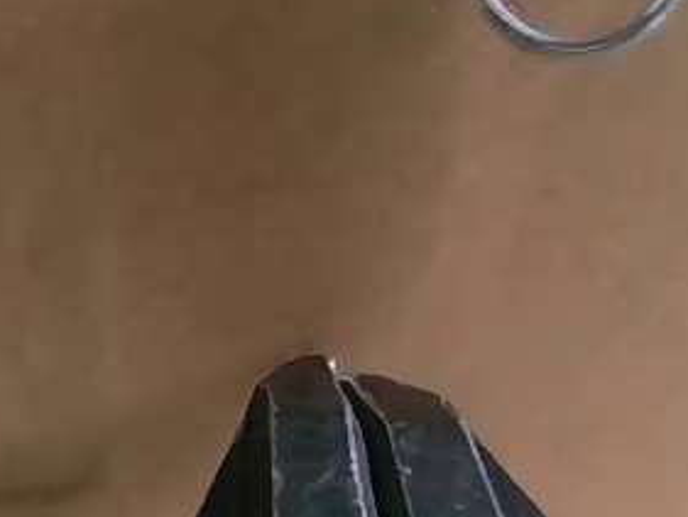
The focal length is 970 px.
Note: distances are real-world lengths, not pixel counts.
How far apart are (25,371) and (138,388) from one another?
0.45 inches

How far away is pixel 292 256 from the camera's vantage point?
0.09 metres

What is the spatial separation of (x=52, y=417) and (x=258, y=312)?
0.077ft

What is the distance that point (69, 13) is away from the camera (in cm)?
7.5

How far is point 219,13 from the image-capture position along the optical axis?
80 millimetres

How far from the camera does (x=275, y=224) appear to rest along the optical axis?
9.2 centimetres

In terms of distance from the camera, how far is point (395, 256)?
0.325 ft

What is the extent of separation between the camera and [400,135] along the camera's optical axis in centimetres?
9.2

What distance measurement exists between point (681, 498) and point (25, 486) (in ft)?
0.30

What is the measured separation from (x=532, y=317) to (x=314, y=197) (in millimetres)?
32

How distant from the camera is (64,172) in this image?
3.22 inches

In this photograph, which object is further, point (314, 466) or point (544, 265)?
point (544, 265)

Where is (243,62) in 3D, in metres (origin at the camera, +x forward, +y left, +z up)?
(0.083, 0.009, 0.017)

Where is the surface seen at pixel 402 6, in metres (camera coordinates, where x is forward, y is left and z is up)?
(0.085, -0.005, 0.022)

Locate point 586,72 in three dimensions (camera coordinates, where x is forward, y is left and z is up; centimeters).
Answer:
(9.4, -2.3, 1.8)

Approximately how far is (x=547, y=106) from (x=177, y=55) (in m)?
0.04

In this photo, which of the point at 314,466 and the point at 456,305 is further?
the point at 456,305

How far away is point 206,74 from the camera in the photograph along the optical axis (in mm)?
82

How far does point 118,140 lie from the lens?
0.08 m
